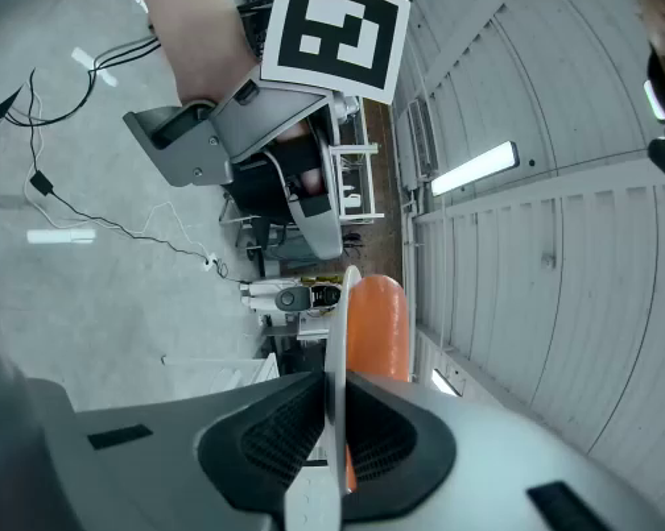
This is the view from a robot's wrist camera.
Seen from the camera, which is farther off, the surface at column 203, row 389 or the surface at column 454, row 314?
The surface at column 454, row 314

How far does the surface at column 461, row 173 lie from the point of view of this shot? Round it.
5 ft

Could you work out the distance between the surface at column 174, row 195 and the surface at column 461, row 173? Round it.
8 ft

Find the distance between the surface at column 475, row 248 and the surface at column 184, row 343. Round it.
10 ft

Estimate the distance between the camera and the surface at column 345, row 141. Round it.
10 ft

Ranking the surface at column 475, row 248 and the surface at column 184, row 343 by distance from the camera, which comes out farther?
The surface at column 475, row 248

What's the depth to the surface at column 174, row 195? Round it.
4 ft

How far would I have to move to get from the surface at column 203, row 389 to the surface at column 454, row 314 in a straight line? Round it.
10 ft

